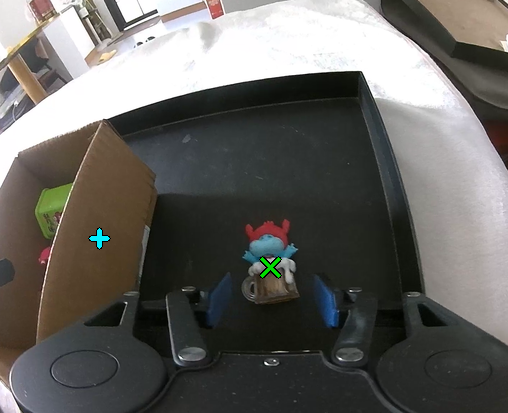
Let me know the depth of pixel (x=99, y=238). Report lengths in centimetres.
15.6cm, roughly.
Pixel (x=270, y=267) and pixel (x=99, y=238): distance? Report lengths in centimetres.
That's roughly 11.3cm.
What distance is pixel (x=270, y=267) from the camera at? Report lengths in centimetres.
Roughly 14.5cm.
